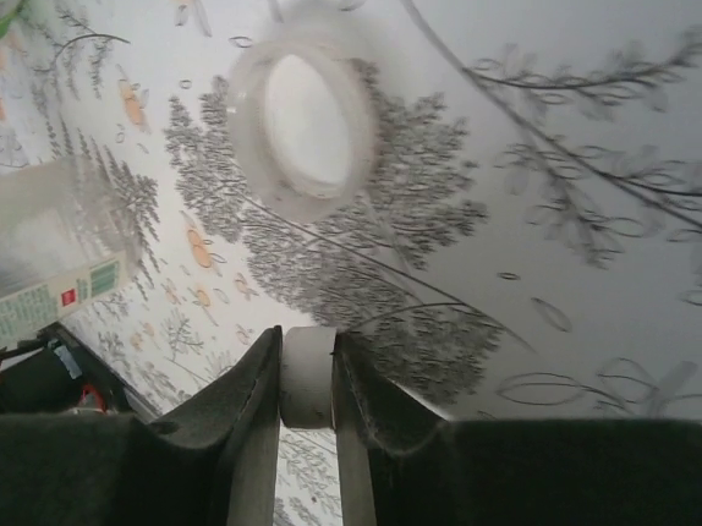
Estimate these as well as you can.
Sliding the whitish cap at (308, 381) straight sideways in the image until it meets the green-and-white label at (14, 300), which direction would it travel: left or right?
Left
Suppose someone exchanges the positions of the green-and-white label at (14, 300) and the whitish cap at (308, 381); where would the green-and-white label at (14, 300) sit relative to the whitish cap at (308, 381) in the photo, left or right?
Right
